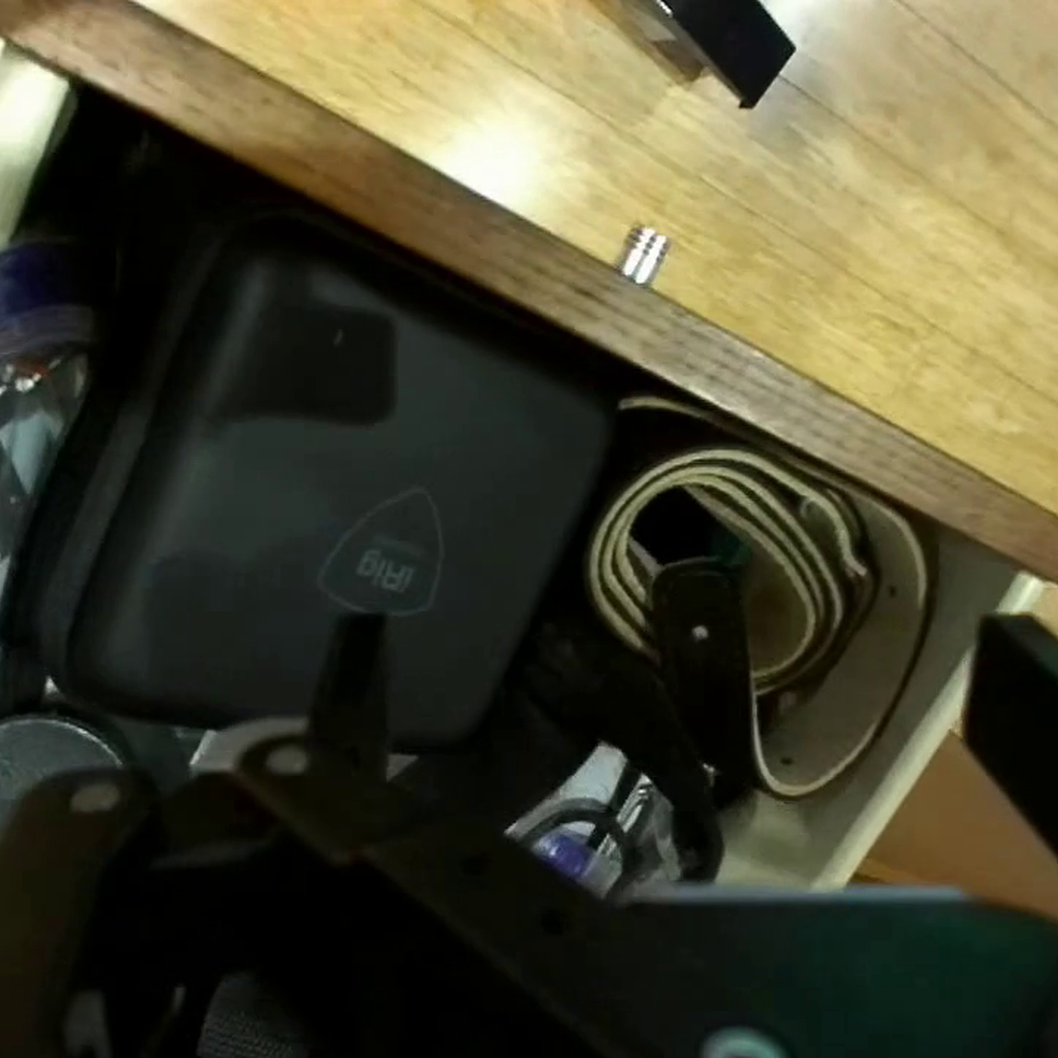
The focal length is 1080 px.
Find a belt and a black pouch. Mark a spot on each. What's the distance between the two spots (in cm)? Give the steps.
Belt: at (830, 589), depth ~ 33.3 cm
Black pouch: at (334, 445), depth ~ 23.6 cm
Offset in the image plane ~ 14.6 cm
Depth offset = 33.3 - 23.6 = 9.7 cm
Total distance = sqrt(offset in the image plane**2 + depth offset**2) = sqrt(14.6**2 + 9.7**2) = 17.5 cm
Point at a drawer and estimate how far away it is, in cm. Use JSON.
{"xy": [1007, 548], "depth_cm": 27.7}
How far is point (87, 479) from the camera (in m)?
0.23
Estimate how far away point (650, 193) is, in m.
1.21
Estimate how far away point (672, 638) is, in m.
0.32
